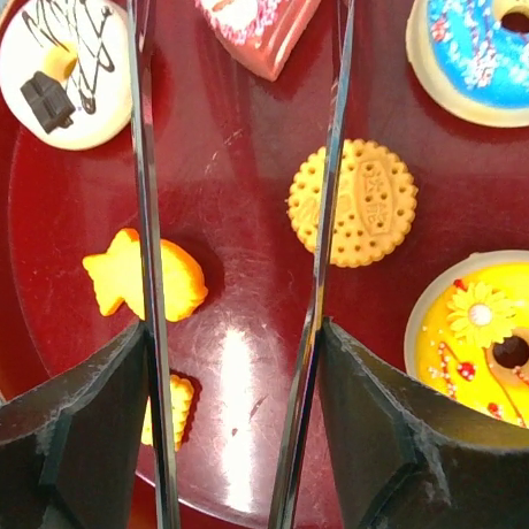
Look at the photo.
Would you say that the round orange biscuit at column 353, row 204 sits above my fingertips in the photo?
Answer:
Yes.
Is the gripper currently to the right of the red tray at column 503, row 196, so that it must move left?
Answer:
No.
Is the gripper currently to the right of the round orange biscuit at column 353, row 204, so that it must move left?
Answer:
No.
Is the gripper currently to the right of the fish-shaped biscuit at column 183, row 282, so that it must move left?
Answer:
Yes.
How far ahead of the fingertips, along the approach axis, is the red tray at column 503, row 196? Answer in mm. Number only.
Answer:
57
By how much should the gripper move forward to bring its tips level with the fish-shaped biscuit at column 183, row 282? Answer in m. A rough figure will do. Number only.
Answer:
0.04
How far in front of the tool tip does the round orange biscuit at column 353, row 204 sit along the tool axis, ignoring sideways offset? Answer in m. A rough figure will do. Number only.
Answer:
0.06
